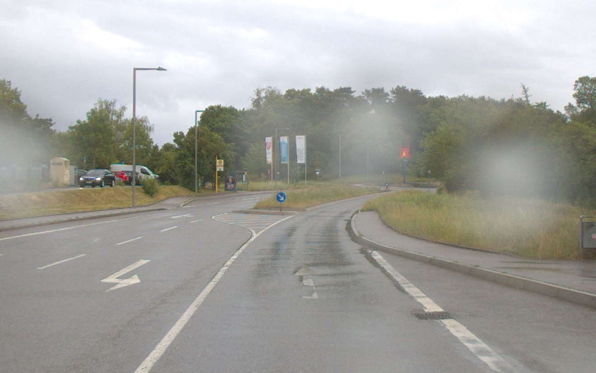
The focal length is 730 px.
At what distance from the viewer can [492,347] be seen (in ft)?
24.0

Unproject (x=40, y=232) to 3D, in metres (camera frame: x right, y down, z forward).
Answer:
(-8.12, 1.38, 22.96)

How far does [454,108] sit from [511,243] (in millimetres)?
37166

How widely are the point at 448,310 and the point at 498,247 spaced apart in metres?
7.20

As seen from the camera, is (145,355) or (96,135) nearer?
(145,355)

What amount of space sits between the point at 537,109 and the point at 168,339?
158ft

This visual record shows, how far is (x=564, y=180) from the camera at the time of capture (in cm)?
3726

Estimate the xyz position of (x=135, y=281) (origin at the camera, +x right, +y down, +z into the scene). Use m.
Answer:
(-2.71, 1.52, 12.16)

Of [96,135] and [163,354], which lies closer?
[163,354]

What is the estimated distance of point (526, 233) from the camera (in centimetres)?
1656

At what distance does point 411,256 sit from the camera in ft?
57.1

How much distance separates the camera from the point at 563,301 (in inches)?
403

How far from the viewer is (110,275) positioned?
12.9 metres

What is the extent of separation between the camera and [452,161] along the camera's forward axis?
210 feet

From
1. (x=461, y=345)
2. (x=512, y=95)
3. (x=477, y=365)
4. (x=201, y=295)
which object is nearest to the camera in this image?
(x=477, y=365)

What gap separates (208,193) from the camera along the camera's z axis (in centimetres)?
7751

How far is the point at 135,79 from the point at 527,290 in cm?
3669

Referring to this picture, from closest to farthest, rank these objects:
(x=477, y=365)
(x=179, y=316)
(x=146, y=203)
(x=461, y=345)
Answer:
(x=477, y=365)
(x=461, y=345)
(x=179, y=316)
(x=146, y=203)

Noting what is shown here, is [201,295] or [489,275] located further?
[489,275]

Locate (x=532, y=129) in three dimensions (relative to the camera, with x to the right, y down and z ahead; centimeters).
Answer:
(1653, -382, 5107)

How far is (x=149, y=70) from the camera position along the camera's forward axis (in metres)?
44.6

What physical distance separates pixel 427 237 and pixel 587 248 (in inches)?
251

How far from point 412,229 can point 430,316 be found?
14224mm
